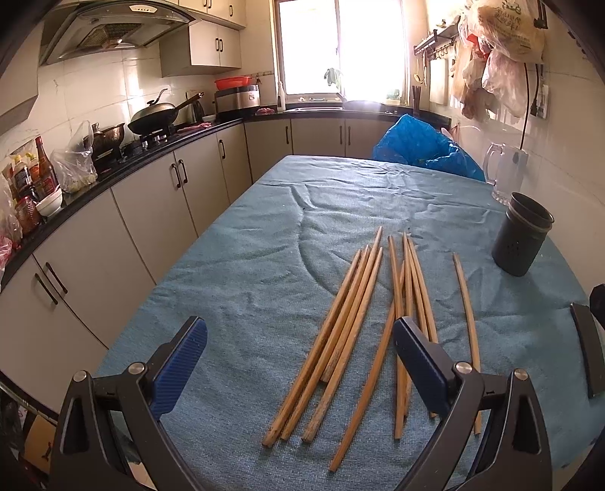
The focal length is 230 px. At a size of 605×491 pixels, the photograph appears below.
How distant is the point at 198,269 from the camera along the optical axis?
10.75 inches

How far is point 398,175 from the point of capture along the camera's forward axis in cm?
51.2

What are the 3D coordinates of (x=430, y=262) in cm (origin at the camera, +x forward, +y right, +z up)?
(26.9, 17.0, -1.3)

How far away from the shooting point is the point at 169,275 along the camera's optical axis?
0.263 m

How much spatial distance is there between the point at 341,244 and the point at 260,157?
60.81 inches

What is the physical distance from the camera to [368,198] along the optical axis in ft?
1.346

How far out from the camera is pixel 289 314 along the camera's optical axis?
0.720 feet

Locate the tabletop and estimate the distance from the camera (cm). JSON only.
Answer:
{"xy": [246, 264], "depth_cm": 27.8}

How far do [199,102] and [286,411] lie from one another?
2043 millimetres

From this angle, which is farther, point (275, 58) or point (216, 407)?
point (275, 58)

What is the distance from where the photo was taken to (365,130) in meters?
1.330

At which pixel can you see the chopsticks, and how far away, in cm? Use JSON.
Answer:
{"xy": [356, 314], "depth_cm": 21.1}

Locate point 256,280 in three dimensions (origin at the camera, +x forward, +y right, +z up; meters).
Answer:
(0.257, -0.050, -0.032)

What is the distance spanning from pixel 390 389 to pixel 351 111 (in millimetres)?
1542

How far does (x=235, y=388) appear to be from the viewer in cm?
15.8

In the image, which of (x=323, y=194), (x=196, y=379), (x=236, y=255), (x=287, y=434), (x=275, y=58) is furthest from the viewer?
(x=275, y=58)

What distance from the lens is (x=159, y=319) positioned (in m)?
0.211

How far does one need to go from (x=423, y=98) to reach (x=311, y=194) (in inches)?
70.40

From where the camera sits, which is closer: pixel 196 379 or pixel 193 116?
pixel 196 379
